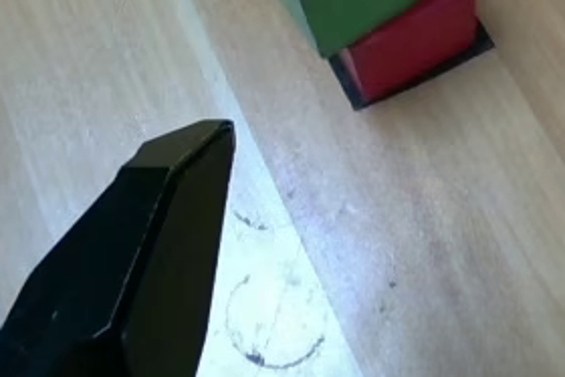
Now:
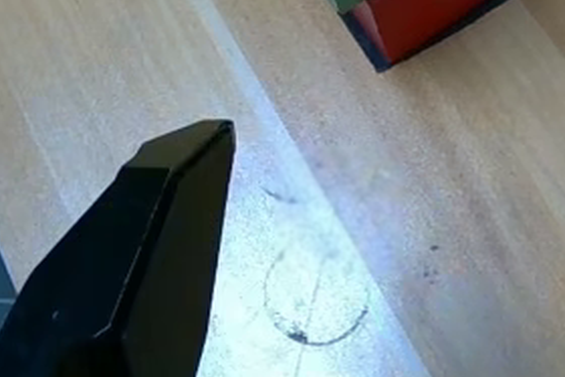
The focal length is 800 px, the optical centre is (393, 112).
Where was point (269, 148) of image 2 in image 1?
[243, 174]
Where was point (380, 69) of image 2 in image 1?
[356, 107]
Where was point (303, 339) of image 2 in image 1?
[260, 361]
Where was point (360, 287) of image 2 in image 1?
[318, 315]
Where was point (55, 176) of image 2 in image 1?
[36, 183]
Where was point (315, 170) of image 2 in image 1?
[286, 199]
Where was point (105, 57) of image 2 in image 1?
[95, 70]
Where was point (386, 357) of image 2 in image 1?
out of view
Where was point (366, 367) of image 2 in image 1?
out of view
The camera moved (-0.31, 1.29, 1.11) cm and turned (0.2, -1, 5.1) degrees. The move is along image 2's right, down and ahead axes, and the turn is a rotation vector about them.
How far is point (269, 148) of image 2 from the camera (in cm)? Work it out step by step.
Same point in image 1: (243, 174)
Lens distortion: small
Without the rotation = (243, 174) rotated by (-0.2, 1, -5.1) degrees = (264, 189)
Parallax in y = 189 - 148 = 41 px
Pixels from centre = 189 - 112 = 77 px
Depth = (focal length × move down - pixels from centre × move ahead) / parallax = (800 × 1.29 - 77 × 1.11) / 41 = (1032 - 85.47) / 41 = 946.53 / 41 = 23.1 cm
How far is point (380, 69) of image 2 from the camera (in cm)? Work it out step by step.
Same point in image 1: (356, 107)
Lens distortion: small
Without the rotation = (356, 107) rotated by (-0.2, 1, -5.1) degrees = (370, 112)
Parallax in y = 112 - 69 = 43 px
Pixels from centre = 112 - 112 = 0 px
Depth = (focal length × move down - pixels from centre × move ahead) / parallax = (800 × 1.29 - 0 × 1.11) / 43 = (1032 - 0) / 43 = 1032 / 43 = 24.0 cm
